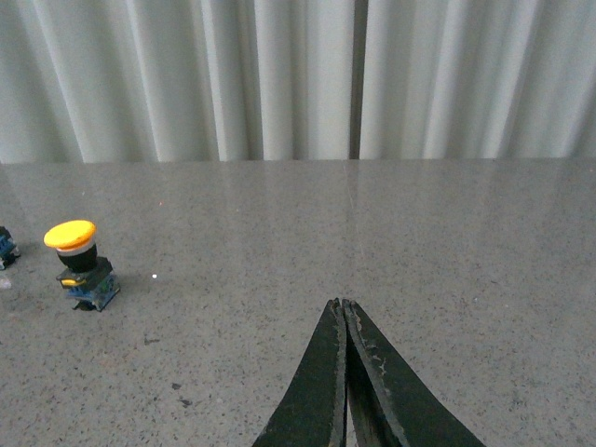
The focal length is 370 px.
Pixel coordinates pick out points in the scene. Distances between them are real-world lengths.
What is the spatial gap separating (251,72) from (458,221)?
16.72 inches

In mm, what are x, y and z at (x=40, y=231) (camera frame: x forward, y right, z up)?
(461, -323, -4)

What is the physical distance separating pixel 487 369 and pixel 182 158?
24.23 inches

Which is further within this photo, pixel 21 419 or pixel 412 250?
pixel 412 250

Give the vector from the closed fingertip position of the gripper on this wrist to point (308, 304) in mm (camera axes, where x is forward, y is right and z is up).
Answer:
(238, 2, -48)

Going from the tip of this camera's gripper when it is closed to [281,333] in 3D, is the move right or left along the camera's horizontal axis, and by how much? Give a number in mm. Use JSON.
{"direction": "left", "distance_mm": 22}

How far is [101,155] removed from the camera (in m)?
0.705

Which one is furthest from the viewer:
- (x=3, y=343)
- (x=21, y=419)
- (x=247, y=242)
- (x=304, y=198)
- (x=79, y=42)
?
(x=79, y=42)

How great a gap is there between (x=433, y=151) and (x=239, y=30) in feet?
1.305

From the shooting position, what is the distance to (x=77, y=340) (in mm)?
305

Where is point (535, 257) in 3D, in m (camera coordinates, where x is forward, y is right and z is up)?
(0.396, 0.256, -0.032)

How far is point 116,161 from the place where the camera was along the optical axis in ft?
2.367

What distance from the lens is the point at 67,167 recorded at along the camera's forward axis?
650 millimetres

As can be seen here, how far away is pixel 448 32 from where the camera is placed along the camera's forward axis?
0.579 metres

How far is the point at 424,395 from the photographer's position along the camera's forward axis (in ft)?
0.213

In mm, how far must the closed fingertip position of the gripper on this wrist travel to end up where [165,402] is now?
209

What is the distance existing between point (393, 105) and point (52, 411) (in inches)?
24.52

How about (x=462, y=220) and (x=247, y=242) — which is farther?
(x=462, y=220)

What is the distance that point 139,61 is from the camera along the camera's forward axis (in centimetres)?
61.2

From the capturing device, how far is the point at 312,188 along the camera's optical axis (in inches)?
21.89

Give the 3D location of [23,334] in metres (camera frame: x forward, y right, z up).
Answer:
(0.311, -0.233, -0.091)

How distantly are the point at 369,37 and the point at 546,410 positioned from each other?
0.547 metres

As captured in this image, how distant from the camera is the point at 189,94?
26.46 inches

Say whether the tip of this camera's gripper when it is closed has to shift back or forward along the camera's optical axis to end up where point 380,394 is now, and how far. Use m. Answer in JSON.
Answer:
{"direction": "back", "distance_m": 0.036}

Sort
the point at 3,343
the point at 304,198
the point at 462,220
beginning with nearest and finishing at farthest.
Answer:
the point at 3,343, the point at 462,220, the point at 304,198

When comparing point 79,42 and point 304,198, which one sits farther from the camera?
point 79,42

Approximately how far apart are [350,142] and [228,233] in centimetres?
34.5
